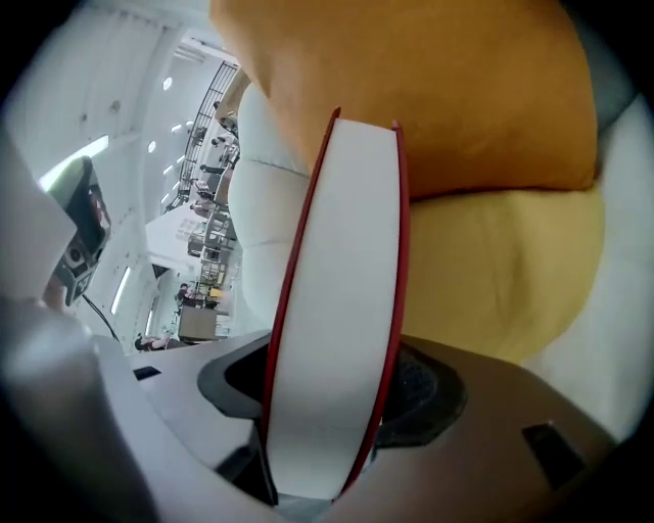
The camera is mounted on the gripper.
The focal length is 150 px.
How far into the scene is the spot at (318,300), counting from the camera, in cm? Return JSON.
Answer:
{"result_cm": 6.6}
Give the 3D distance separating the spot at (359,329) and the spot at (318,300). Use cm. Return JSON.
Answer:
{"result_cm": 2.2}
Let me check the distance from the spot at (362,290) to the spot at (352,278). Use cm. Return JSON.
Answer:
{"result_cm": 0.7}
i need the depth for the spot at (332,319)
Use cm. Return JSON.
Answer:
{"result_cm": 6.3}
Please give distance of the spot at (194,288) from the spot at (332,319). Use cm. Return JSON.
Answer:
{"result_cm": 574.5}
